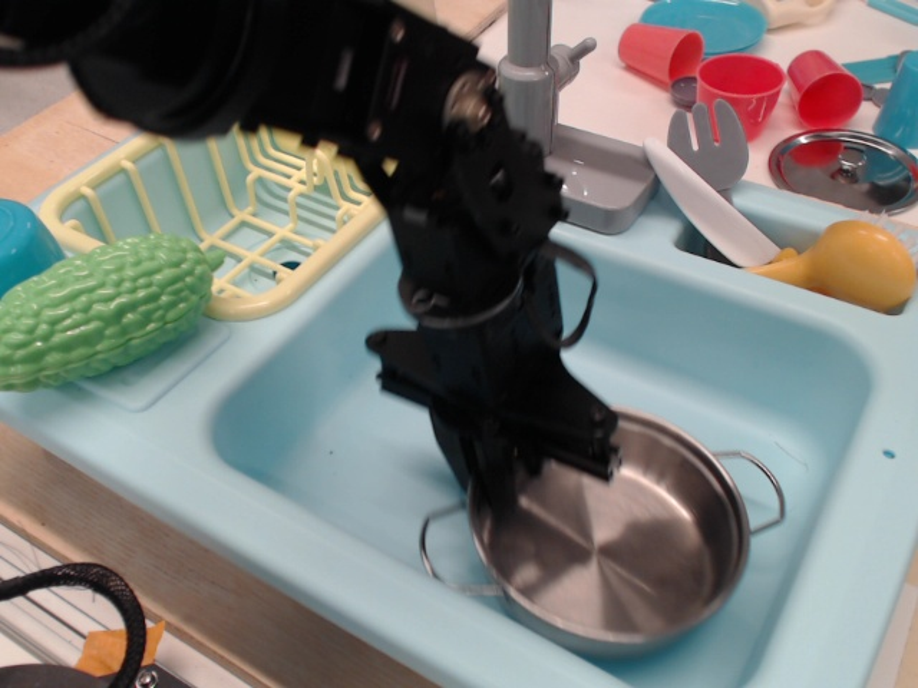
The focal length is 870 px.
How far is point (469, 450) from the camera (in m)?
0.336
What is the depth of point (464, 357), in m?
0.289
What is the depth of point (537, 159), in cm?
26.9
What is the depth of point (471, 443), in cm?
33.5
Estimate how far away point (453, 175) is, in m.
0.261
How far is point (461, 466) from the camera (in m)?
0.339
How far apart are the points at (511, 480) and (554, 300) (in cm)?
6.9
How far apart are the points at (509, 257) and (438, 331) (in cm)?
4.2
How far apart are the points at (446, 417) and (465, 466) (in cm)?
2.6
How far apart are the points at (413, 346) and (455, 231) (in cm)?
8.7
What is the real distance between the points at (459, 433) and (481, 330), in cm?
6.3
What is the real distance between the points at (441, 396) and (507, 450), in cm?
3.5
